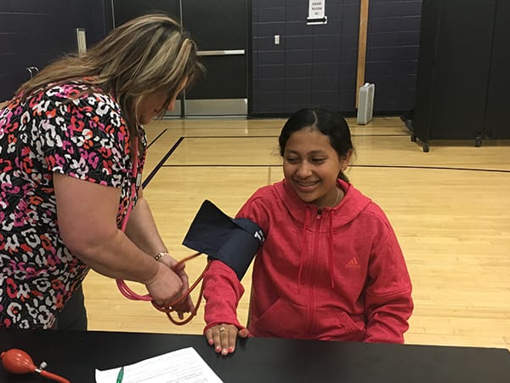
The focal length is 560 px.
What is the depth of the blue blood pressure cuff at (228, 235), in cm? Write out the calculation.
Edges: (192, 220), (255, 256)
Actual size ≈ 19.0 cm
Size in pixels = sqrt((255 - 192)^2 + (256 - 220)^2) = 73 px
Depth = focal length * actual size / size in pixels = 560 * 19.0 / 73 = 145.8 cm
